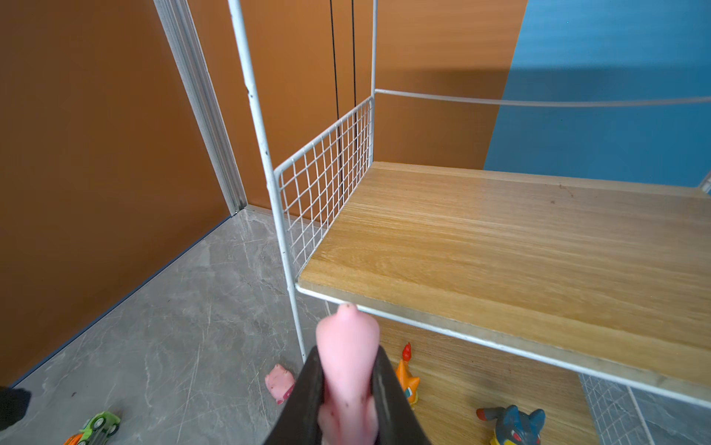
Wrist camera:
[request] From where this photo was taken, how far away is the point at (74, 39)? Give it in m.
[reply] I'd say 0.389 meters.
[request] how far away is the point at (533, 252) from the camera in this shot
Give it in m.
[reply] Somewhere near 0.168 meters.
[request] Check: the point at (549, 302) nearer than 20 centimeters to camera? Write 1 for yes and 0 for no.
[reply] 1
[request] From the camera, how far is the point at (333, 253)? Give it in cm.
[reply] I'd say 17.9 centimeters.
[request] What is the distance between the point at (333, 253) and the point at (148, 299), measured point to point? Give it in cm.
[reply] My estimate is 48.2 centimeters.
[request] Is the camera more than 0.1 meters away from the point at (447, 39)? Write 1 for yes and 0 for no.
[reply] 1
